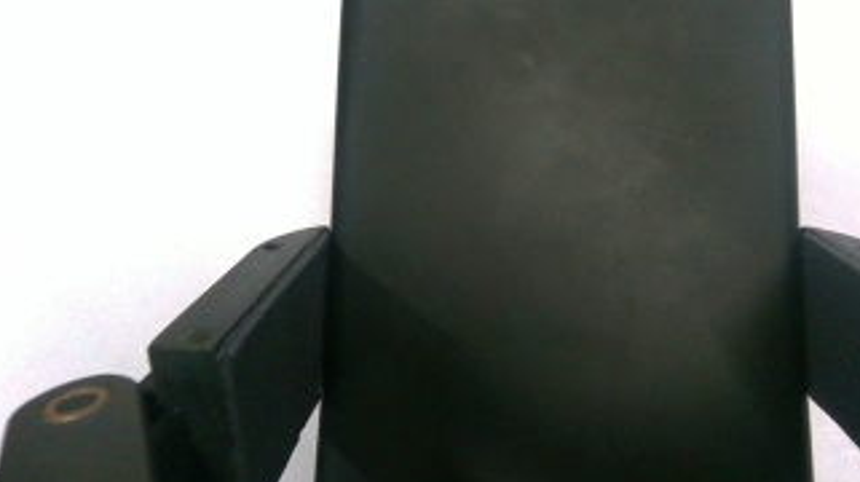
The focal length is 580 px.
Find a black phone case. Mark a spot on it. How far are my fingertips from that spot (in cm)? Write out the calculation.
Where the fingertips would meet: pixel (551, 266), depth ~ 11.2 cm
Black phone case: pixel (563, 413), depth ~ 7.8 cm
Ahead = object depth - fingertip depth = 7.8 - 11.2 = -3.4 cm
Right of the fingertips ~ -0.1 cm
Down from the fingertips ~ 1.8 cm
Total distance = sqrt(ahead**2 + right**2 + down**2) = sqrt((-3.4)**2 + (-0.1)**2 + 1.8**2) = 3.8 cm
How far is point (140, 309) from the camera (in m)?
0.166
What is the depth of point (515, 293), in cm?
8.1
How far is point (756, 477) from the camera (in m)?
0.078
